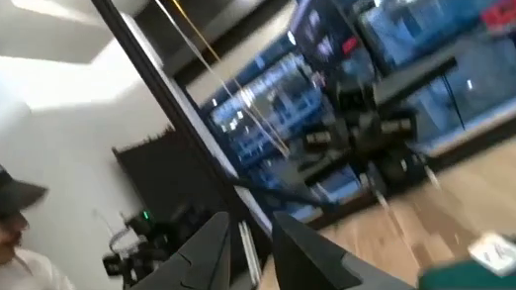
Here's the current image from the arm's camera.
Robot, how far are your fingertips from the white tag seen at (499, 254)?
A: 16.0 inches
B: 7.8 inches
A
